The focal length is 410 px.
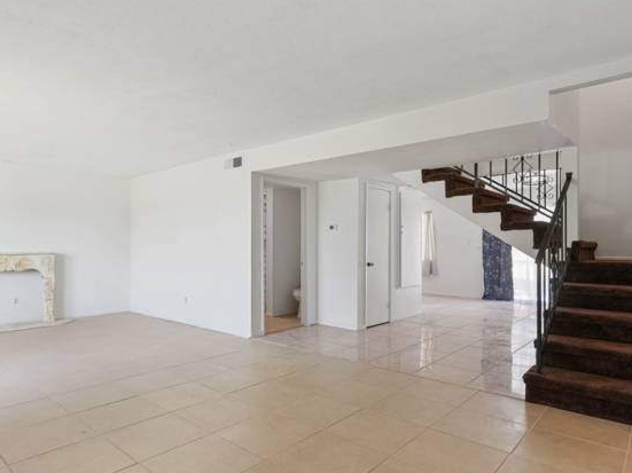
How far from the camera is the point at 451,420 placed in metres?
3.06

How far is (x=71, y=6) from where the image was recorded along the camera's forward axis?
2173mm

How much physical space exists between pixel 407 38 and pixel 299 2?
789 mm

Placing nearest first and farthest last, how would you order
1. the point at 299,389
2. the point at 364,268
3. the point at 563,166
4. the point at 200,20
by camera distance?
the point at 200,20
the point at 299,389
the point at 563,166
the point at 364,268

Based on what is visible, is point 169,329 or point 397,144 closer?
point 397,144

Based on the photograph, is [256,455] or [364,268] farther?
[364,268]

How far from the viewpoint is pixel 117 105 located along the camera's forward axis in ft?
12.5

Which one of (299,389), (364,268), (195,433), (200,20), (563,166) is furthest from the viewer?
(364,268)

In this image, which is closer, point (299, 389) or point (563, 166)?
point (299, 389)

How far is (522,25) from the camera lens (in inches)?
99.6

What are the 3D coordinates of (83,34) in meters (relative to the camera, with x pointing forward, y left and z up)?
(2.49, 1.45, 1.26)

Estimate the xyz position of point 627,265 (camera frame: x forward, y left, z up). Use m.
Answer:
(4.20, -3.06, -0.28)

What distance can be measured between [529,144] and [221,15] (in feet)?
10.5

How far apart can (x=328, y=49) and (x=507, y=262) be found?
8193 millimetres

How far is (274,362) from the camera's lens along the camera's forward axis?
14.7 feet

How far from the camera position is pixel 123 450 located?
2.53 meters

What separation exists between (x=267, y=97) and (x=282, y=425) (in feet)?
8.87

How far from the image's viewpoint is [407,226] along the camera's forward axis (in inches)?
288

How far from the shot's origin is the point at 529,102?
338cm

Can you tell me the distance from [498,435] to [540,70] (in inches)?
104

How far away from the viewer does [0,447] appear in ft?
8.30

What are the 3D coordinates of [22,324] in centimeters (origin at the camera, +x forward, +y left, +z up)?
(635, 472, -142)

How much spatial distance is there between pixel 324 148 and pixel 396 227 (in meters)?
2.68
